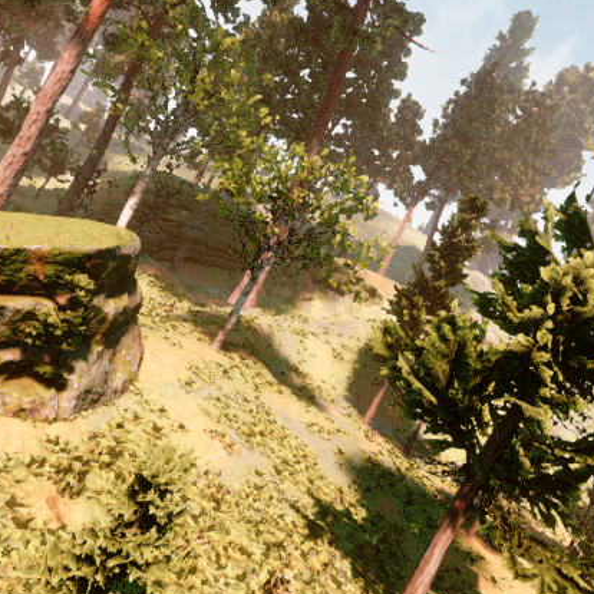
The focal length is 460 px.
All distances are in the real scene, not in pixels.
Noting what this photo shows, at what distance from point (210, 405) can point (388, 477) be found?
346 inches

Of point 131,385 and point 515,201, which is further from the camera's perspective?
point 515,201

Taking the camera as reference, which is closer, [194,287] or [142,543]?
[142,543]

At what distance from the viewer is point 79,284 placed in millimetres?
12409

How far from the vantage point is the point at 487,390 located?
9336 millimetres

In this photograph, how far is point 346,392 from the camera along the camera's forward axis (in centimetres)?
3191

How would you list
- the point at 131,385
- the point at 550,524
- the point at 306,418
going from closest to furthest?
the point at 550,524 → the point at 131,385 → the point at 306,418

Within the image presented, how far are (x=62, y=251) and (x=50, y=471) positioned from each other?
16.8 ft

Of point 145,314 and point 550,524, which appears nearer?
point 550,524

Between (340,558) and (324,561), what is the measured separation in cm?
151

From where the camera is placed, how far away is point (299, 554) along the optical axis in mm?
12505

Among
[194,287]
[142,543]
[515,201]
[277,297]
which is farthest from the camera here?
[515,201]

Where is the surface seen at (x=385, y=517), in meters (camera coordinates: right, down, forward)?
(3.33, 8.07, 17.28)

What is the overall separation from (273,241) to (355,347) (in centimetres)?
998

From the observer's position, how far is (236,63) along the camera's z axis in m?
26.1

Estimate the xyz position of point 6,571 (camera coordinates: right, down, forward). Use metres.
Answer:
(-4.78, 4.53, 8.40)

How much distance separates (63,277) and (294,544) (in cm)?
931

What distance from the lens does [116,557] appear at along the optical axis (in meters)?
6.79

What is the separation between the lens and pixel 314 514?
1491 centimetres

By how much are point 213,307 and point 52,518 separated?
1945 cm

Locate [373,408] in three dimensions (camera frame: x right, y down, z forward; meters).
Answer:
(5.09, 7.12, 29.97)

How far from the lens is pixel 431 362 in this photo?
997 centimetres

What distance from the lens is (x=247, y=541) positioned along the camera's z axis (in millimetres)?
12089
